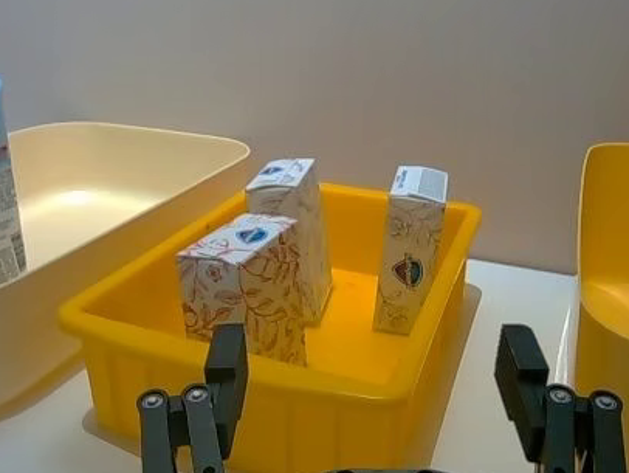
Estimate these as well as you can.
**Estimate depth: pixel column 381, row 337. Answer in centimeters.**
40.6cm

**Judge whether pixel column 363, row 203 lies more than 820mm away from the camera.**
no

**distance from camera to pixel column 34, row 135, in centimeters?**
61.4cm

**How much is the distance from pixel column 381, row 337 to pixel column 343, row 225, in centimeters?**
11.2cm

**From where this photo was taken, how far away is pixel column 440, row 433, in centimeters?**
33.4cm

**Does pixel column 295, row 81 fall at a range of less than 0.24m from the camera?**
no

